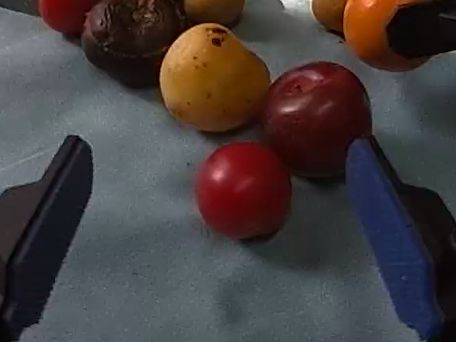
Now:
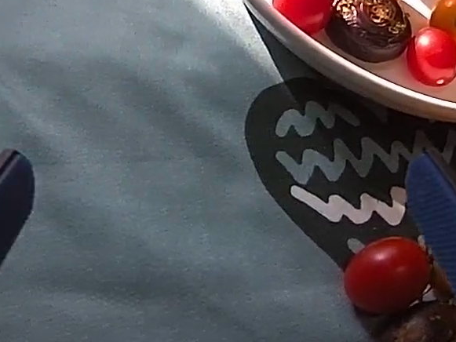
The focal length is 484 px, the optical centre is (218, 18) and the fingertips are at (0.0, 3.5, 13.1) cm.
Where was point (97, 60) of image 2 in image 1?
out of view
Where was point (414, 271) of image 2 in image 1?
out of view
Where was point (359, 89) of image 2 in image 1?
out of view
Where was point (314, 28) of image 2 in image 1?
out of view
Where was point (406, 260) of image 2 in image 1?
out of view
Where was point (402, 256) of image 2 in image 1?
out of view
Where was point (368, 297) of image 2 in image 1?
[55, 13]
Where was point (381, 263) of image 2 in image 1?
out of view
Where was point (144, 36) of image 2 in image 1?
out of view
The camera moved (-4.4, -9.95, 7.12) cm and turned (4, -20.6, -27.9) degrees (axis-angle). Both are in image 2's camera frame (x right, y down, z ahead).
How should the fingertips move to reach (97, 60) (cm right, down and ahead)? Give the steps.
In image 1: out of view, so can't triangulate
Depth ≈ 21.9 cm
Right of the camera ≈ -5.6 cm
Down from the camera ≈ 2.0 cm
Offset = (right, down, depth) − fingertips = (-5.6, 2.0, 21.9) − (0.0, 3.5, 13.1) = (-5.6, -1.5, 8.8) cm
Is that point where the fingertips would close? no
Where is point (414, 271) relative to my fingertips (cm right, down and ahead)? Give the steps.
In image 1: out of view, so can't triangulate
Depth ≈ 14.0 cm
Right of the camera ≈ 6.7 cm
Down from the camera ≈ 8.7 cm
Offset = (right, down, depth) − fingertips = (6.7, 8.7, 14.0) − (0.0, 3.5, 13.1) = (6.7, 5.2, 0.9) cm
Is that point where the fingertips would close? no
